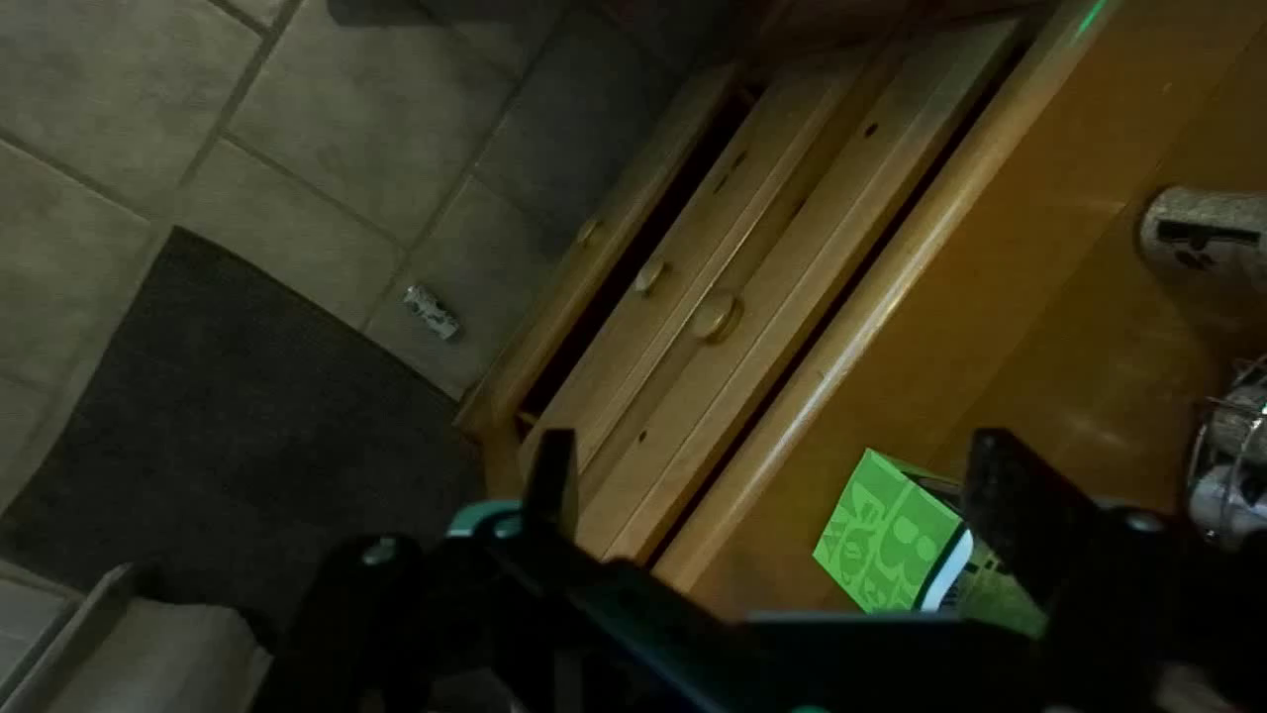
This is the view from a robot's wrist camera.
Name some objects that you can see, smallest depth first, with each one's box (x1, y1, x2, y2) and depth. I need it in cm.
- green box: [813, 450, 1046, 637]; 35.4 cm
- cylindrical container: [1138, 186, 1267, 293]; 36.1 cm
- wooden drawer cabinet: [459, 0, 1267, 616]; 38.9 cm
- metal wire basket: [1185, 355, 1267, 549]; 43.7 cm
- small can: [403, 285, 461, 342]; 121.1 cm
- dark gray rug: [0, 229, 482, 639]; 121.3 cm

